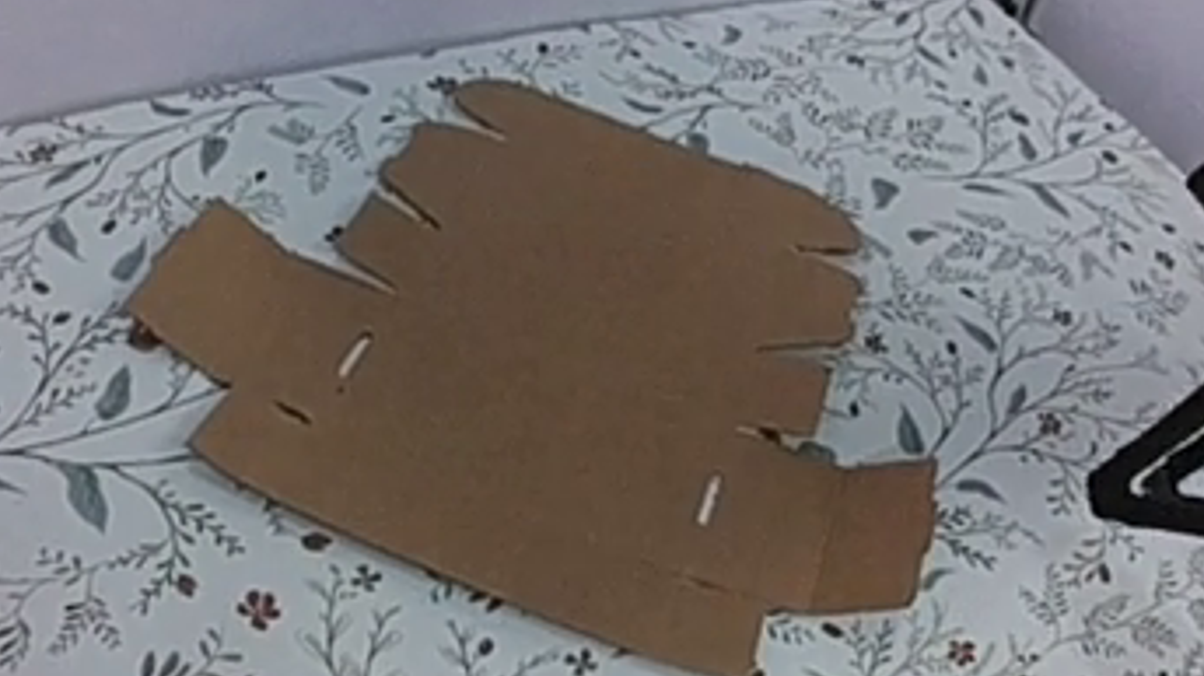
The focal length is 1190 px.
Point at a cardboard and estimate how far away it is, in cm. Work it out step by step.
Position in the image: (565, 380)
Edge pixels: (197, 220), (932, 501)
Size in the image = sqrt((932 - 197)**2 + (501 - 220)**2) = 787 px
Real size ~ 37.8 cm
Depth = focal length * real size / size in the image = 1190 * 37.8 / 787 = 57.2 cm
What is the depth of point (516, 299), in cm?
58.9
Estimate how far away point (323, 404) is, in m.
0.520
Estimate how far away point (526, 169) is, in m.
0.660
